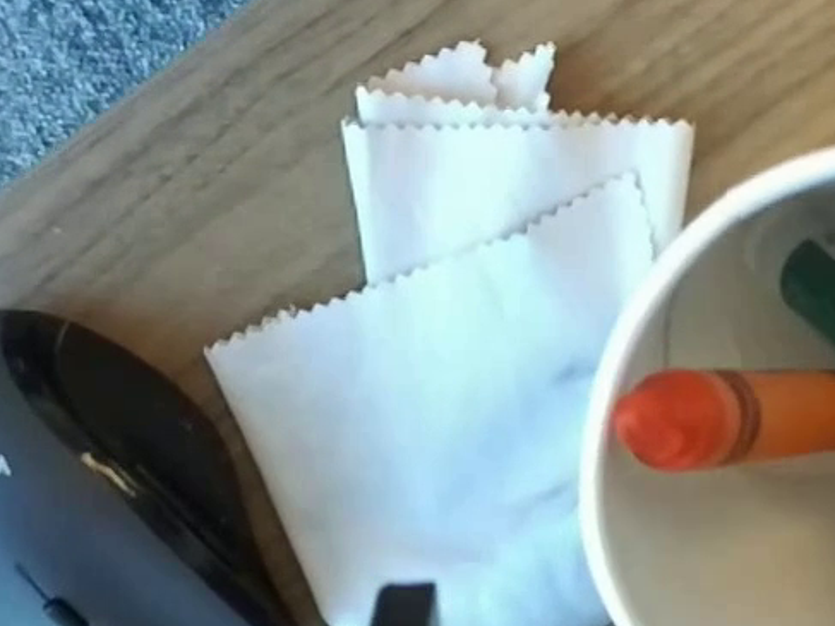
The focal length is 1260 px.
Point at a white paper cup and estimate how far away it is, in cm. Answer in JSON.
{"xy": [748, 556], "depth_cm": 22.3}
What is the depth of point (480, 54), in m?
0.262
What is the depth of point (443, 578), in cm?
29.0
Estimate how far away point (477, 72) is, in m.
0.263
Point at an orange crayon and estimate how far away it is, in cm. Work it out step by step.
Pixel: (703, 419)
Endpoints: (746, 371), (755, 460)
Size in the image = sqrt((755 - 746)^2 + (460 - 371)^2) = 89 px
True size: about 1.4 cm
Depth = focal length * true size / size in the image = 1260 * 1.4 / 89 = 19.8 cm
